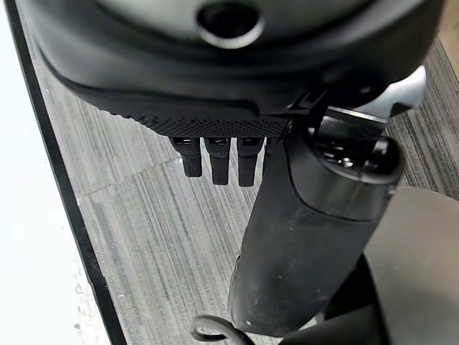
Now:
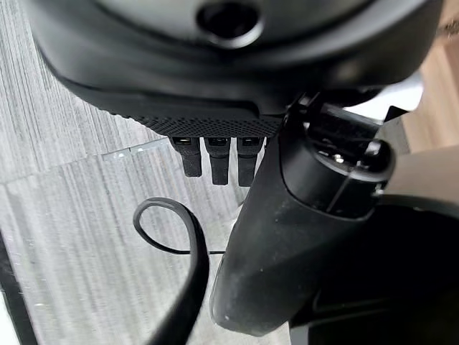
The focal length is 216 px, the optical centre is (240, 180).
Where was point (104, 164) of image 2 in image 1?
[168, 170]
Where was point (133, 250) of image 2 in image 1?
[197, 244]
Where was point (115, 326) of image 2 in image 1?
[187, 313]
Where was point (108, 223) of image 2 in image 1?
[174, 221]
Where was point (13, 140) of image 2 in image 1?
[93, 157]
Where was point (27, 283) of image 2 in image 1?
[111, 277]
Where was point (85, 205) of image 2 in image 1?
[154, 207]
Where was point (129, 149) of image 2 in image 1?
hidden
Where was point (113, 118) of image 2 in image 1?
hidden
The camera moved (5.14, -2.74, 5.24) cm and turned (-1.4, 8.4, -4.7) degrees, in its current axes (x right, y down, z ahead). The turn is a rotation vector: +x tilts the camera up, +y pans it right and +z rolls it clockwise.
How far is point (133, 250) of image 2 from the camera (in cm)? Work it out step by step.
Same point in image 1: (197, 244)
Lens distortion: small
Without the rotation = (197, 244) rotated by (1.4, -8.4, 4.7) degrees = (158, 236)
Disparity in x = 158 - 133 = 25 px
Pixels from centre = 158 - 240 = -82 px
Depth = (focal length * move right - pixels from centre * move ahead) / disparity = (216 * 5.14 - (-82) * 5.24) / 25 = (1110.24 - (-429.68)) / 25 = 1539.92 / 25 = 61.6 cm
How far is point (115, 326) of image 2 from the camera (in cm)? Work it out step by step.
Same point in image 1: (187, 313)
Lens distortion: small
Without the rotation = (187, 313) rotated by (1.4, -8.4, 4.7) degrees = (142, 306)
Disparity in x = 142 - 115 = 27 px
Pixels from centre = 142 - 240 = -98 px
Depth = (focal length * move right - pixels from centre * move ahead) / disparity = (216 * 5.14 - (-98) * 5.24) / 27 = (1110.24 - (-513.52)) / 27 = 1623.76 / 27 = 60.1 cm
